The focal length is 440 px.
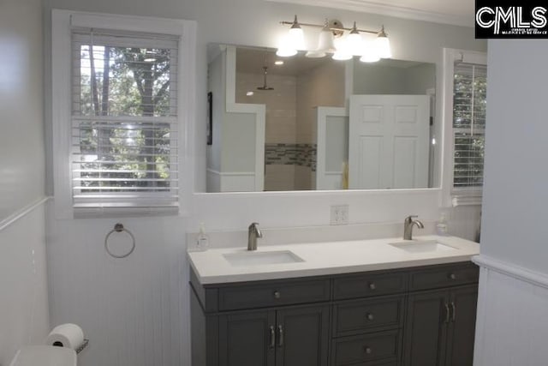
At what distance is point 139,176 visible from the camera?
2.56 meters

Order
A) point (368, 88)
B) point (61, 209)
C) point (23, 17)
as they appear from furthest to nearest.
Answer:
point (368, 88) → point (61, 209) → point (23, 17)

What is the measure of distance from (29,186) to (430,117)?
261 centimetres

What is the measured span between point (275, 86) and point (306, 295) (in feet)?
4.24

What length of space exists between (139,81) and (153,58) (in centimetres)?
16

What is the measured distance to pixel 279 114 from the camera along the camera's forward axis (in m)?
2.78

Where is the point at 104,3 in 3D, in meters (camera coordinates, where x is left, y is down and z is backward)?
(0.94, -1.00, -2.44)

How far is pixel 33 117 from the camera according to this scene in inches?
84.0

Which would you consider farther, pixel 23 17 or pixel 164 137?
pixel 164 137

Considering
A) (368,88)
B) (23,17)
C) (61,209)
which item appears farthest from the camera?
(368,88)

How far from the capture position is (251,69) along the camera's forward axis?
2.71 metres

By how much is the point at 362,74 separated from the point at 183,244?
5.42ft

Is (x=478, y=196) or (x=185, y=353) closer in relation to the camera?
(x=185, y=353)

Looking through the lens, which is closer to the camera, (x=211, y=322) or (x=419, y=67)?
(x=211, y=322)

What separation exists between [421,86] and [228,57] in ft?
4.73

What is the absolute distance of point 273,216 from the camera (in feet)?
9.28

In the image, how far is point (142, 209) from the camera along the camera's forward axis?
2549mm

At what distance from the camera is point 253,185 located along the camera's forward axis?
2771mm

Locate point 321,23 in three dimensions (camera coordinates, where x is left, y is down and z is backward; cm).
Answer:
(-31, -104, -287)

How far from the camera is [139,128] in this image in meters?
2.54

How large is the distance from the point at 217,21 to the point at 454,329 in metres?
2.36

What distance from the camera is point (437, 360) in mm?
2631

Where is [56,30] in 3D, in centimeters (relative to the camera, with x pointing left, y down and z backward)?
(117, -82, -235)
